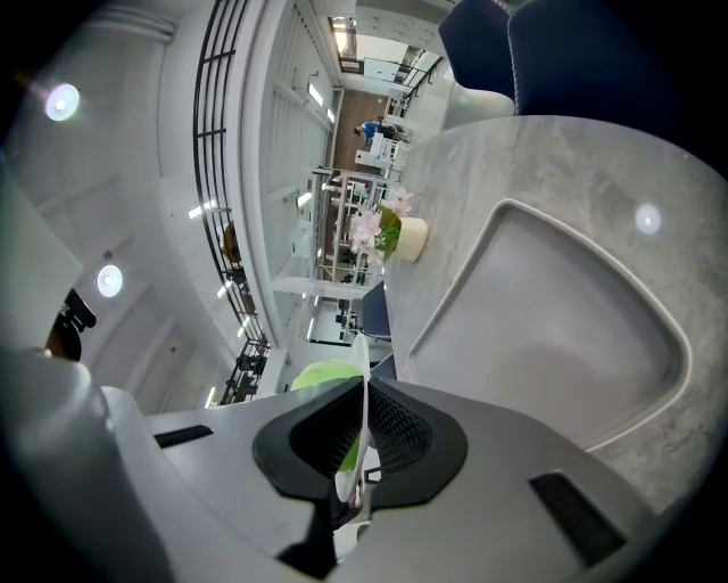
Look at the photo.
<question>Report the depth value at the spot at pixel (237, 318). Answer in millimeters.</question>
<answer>4123 millimeters</answer>
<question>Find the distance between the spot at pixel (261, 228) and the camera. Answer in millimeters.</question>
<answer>2394 millimeters</answer>
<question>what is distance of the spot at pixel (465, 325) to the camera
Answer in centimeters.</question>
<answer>24.9 centimeters</answer>
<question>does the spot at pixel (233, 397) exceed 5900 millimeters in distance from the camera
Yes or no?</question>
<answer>no</answer>
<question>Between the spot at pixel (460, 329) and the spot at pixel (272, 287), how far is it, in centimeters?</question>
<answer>353.0 centimeters</answer>
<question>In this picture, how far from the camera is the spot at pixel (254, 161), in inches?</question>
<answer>68.3 inches</answer>
